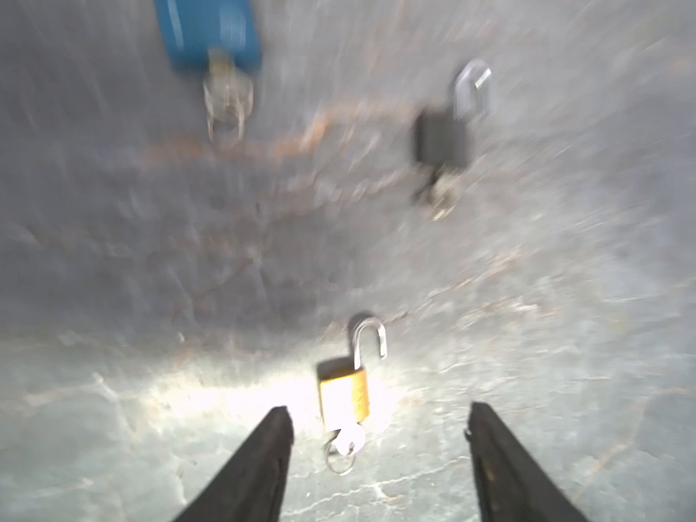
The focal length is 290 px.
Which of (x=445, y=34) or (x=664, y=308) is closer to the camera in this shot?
(x=445, y=34)

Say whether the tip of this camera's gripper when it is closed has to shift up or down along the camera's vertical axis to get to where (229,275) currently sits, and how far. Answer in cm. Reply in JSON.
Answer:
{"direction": "up", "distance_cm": 4.3}

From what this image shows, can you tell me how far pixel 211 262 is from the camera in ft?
0.472

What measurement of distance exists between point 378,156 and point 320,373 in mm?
114

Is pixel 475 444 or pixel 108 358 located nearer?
pixel 475 444

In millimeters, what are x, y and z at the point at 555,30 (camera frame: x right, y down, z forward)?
(142, -147, 185)

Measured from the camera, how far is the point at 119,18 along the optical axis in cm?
13.1

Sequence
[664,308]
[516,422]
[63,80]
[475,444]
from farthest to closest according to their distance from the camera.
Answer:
[664,308] > [516,422] > [63,80] > [475,444]

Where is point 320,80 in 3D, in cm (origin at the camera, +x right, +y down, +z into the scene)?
(-1.4, -8.7, 15.1)

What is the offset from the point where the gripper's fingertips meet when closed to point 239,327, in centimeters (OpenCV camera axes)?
(-6.0, -1.9, 5.4)

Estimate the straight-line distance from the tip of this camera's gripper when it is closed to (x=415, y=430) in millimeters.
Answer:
97

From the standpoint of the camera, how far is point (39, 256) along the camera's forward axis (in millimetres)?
130

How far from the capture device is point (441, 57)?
0.546ft

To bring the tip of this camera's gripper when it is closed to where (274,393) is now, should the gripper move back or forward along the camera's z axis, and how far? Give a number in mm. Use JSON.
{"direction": "forward", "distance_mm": 59}

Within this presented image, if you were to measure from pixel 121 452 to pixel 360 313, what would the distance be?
0.121m

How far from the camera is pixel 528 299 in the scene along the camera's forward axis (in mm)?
190

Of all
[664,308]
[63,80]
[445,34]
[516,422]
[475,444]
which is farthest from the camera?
[664,308]

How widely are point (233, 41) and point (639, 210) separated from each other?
298 mm

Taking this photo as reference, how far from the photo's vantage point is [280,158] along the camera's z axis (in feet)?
0.488

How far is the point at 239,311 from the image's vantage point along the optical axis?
0.148m

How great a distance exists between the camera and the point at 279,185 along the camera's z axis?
5.87 inches

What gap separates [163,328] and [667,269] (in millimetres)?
365

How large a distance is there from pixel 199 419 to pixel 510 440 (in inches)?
5.35

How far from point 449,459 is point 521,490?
142 mm

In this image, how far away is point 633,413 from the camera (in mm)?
221

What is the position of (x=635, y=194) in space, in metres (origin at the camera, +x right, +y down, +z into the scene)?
(0.228, -0.050, 0.211)

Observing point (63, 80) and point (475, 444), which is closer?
point (475, 444)
